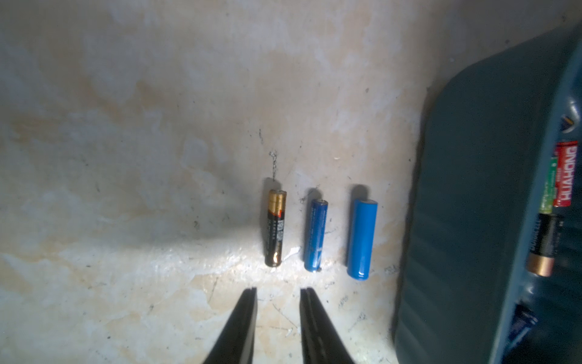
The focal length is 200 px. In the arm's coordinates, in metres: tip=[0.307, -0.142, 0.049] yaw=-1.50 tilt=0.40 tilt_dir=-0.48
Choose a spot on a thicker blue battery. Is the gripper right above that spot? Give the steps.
Thicker blue battery: pixel (362, 238)
Where the gripper would land: (275, 266)
Offset right in the picture ≈ 0.055 m
Offset up in the picture ≈ 0.013 m
Picture right, in the arm's axes = (cos(yaw), sin(yaw)) = (cos(-1.50), sin(-1.50)) = (0.071, -0.997)
Picture up, in the arm's axes = (-sin(yaw), cos(yaw)) = (0.997, 0.071)
Move = offset right × picture right + offset up × picture up = 0.055 × (0.071, -0.997) + 0.013 × (0.997, 0.071) = (0.017, -0.054) m
Goal = tip + move = (0.307, -0.142) + (0.017, -0.054) = (0.324, -0.196) m
Distance to move = √(0.017² + (-0.054)²) = 0.057 m
Lined up (within 0.02 m)? 0.057 ≥ 0.02, so no
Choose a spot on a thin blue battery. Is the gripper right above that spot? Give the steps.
Thin blue battery: pixel (316, 235)
Where the gripper would land: (275, 266)
Offset right in the picture ≈ 0.025 m
Offset up in the picture ≈ 0.016 m
Picture right, in the arm's axes = (cos(yaw), sin(yaw)) = (cos(-1.50), sin(-1.50)) = (0.071, -0.997)
Picture up, in the arm's axes = (-sin(yaw), cos(yaw)) = (0.997, 0.071)
Move = offset right × picture right + offset up × picture up = 0.025 × (0.071, -0.997) + 0.016 × (0.997, 0.071) = (0.018, -0.024) m
Goal = tip + move = (0.307, -0.142) + (0.018, -0.024) = (0.325, -0.166) m
Distance to move = √(0.018² + (-0.024)²) = 0.030 m
Lined up (within 0.02 m)? 0.030 ≥ 0.02, so no
